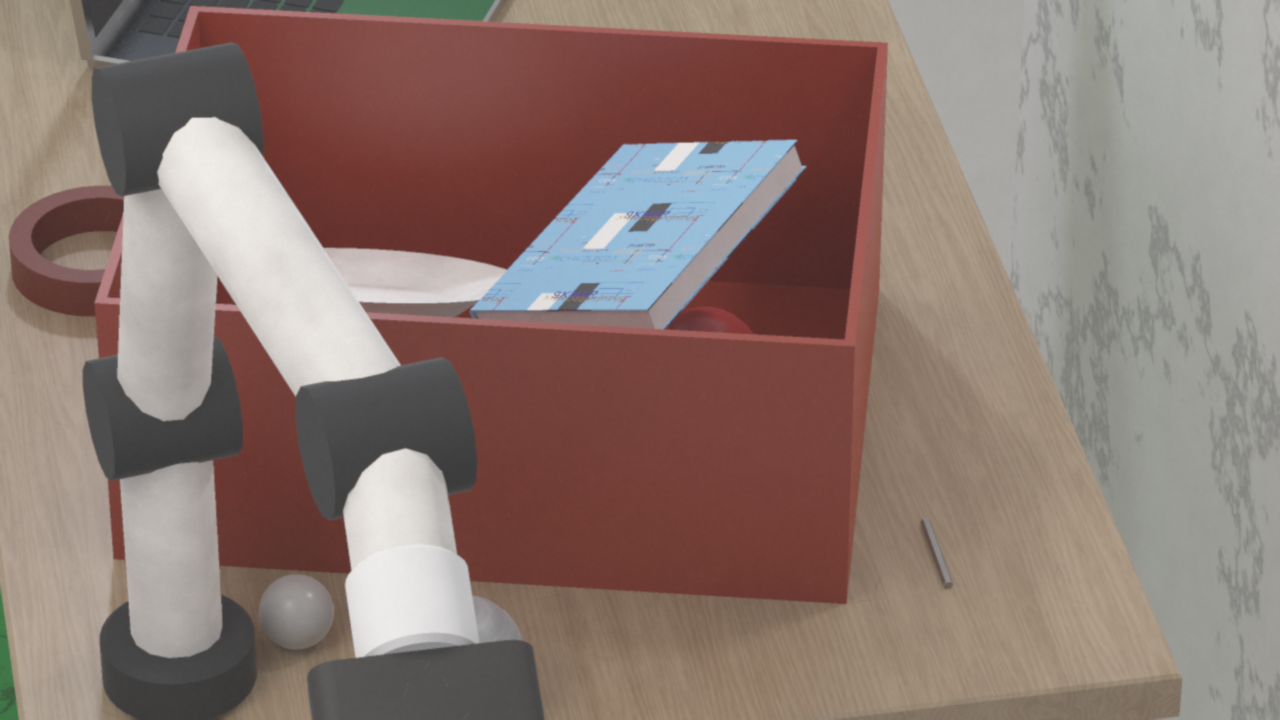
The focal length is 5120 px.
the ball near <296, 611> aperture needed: 0.04 meters.
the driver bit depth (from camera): 2.79 meters.
